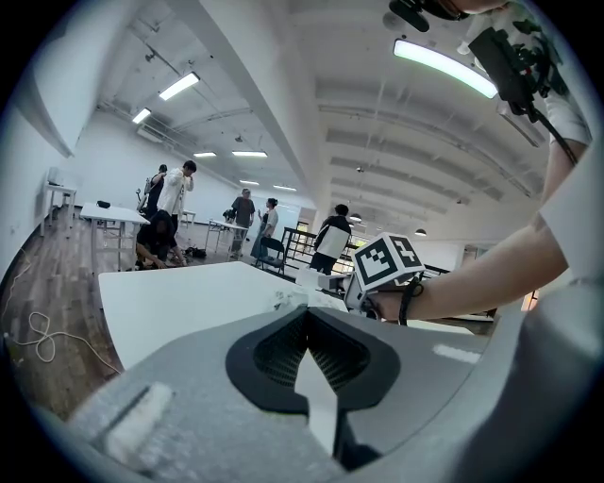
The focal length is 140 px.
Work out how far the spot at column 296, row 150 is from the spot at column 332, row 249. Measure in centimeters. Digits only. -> 165
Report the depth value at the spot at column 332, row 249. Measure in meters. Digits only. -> 2.14
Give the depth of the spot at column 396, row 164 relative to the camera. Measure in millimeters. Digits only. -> 3438
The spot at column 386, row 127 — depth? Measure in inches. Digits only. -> 88
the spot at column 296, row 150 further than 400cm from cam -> No.
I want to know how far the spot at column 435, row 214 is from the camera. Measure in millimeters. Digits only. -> 4491
